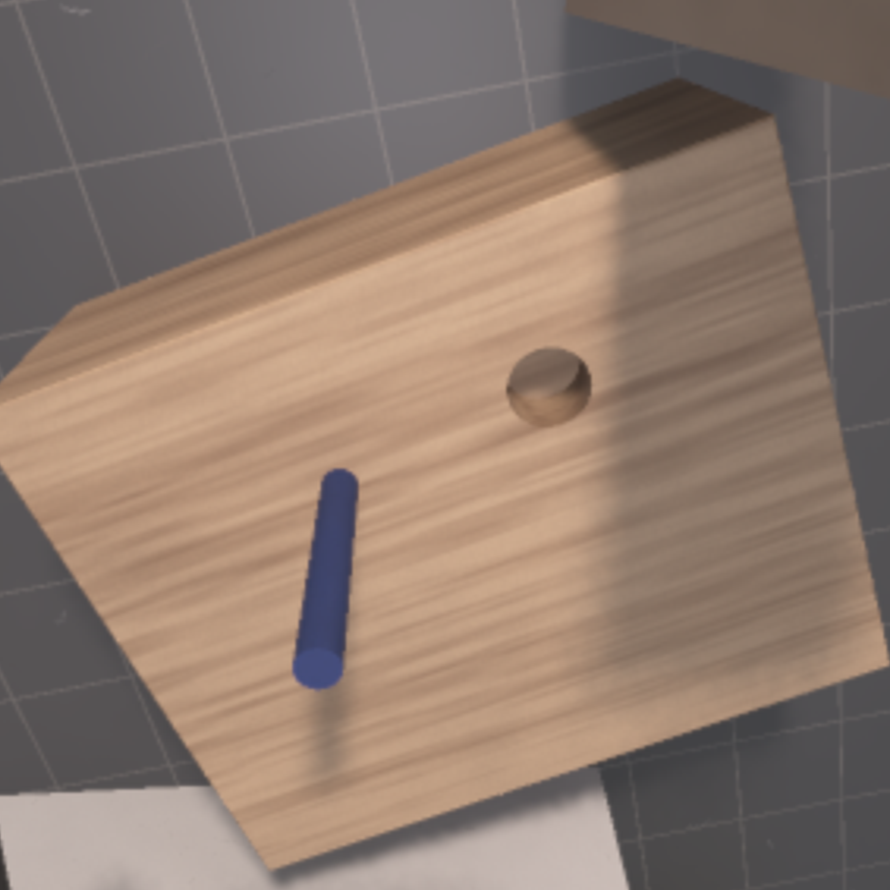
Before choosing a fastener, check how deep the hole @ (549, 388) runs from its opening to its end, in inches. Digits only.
0.5
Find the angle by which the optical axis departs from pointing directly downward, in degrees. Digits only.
25
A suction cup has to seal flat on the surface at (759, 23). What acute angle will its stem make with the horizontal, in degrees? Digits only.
0
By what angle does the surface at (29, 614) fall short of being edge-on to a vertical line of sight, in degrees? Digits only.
90
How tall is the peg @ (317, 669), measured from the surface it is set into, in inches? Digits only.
2.1
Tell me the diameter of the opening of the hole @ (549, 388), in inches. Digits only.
0.6
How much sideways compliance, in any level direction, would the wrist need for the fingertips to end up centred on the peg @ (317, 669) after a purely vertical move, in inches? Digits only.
0.8
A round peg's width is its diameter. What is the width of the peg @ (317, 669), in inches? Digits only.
0.3
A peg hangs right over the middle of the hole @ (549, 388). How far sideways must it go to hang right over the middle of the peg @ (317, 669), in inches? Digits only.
1.6
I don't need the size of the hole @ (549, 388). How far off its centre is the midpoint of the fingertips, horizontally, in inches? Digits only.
1.4
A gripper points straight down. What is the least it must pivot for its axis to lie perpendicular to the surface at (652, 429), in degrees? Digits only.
0
